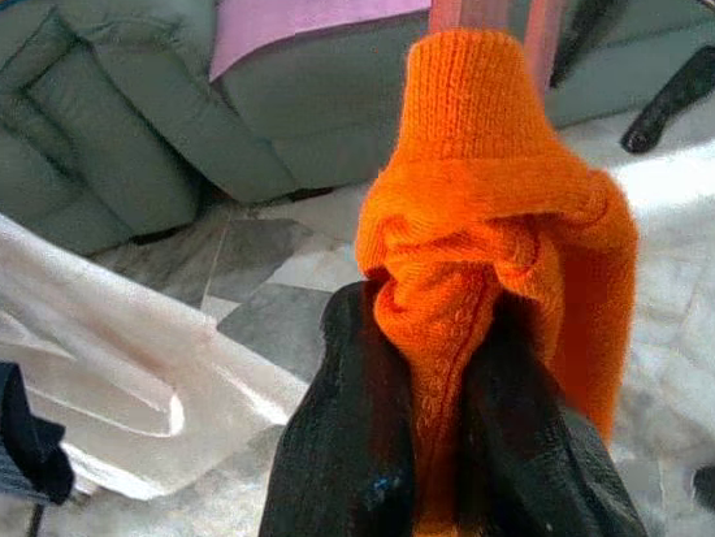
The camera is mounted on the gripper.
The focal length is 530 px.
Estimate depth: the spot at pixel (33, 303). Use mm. 472 millimetres.
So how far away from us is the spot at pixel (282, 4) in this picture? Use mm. 895 millimetres.
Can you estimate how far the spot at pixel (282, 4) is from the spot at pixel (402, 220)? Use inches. 37.3 inches.
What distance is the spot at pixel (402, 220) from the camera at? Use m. 0.066 metres.
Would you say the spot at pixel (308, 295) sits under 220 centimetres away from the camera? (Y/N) Y.
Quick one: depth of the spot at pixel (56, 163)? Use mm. 1086 millimetres.
